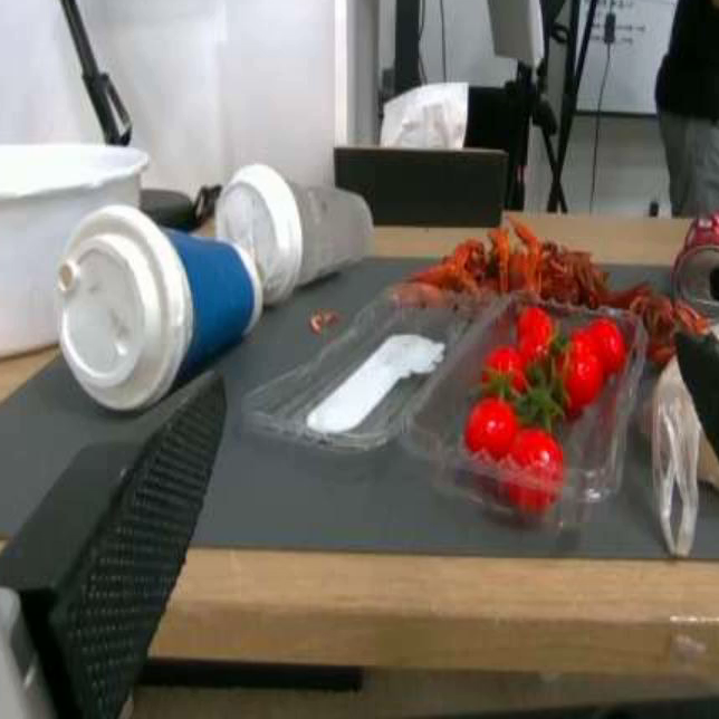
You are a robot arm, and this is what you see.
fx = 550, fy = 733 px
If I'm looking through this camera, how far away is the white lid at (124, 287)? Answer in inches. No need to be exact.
It's roughly 12 in from the lens.
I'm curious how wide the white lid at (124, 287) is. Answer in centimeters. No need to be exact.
About 8 cm across.
